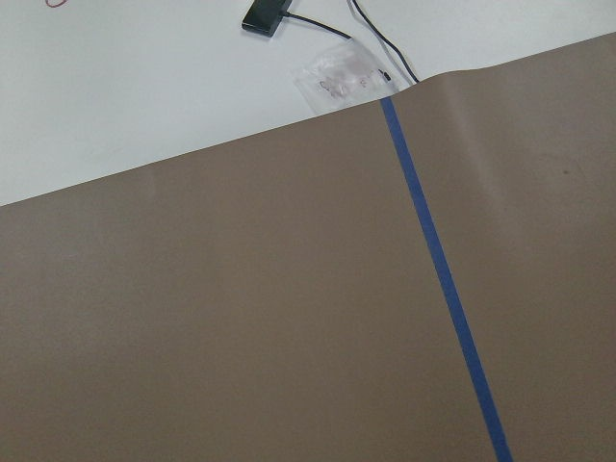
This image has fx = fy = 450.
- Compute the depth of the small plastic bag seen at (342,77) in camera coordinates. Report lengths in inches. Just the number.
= 21.5
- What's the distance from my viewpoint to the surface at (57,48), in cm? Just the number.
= 64.3
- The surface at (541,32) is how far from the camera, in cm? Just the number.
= 52.7
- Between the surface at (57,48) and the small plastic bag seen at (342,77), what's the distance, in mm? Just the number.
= 422
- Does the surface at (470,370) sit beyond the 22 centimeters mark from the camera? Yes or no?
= Yes.
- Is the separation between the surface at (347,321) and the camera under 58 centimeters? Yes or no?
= Yes.
